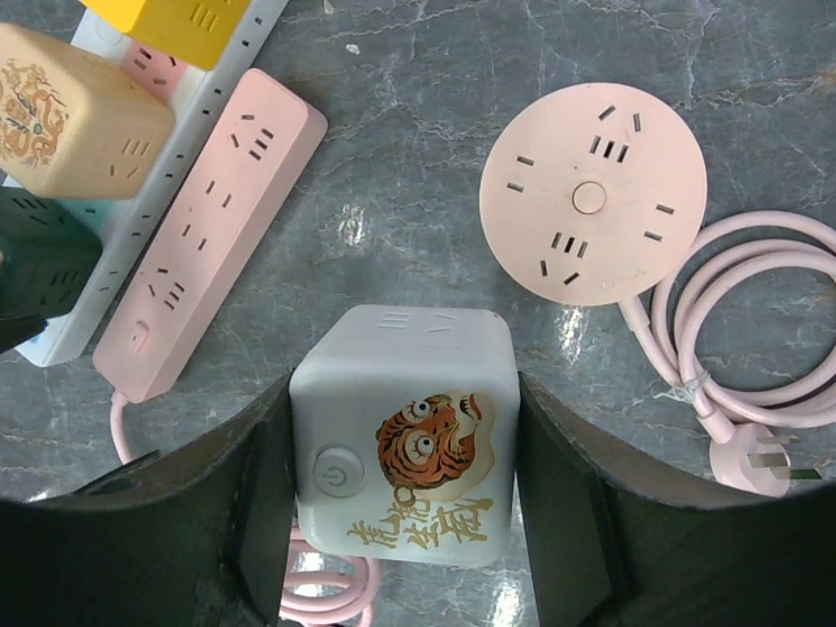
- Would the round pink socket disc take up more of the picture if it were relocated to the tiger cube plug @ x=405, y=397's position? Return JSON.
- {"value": "yes"}
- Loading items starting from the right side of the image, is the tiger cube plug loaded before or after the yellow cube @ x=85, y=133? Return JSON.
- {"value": "before"}
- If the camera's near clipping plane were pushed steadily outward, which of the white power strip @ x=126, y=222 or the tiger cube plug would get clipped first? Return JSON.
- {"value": "the tiger cube plug"}
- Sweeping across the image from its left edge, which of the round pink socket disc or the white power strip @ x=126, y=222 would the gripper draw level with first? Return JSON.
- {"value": "the white power strip"}
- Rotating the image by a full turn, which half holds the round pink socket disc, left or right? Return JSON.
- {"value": "right"}
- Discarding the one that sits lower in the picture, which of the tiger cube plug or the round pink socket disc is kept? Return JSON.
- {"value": "the round pink socket disc"}
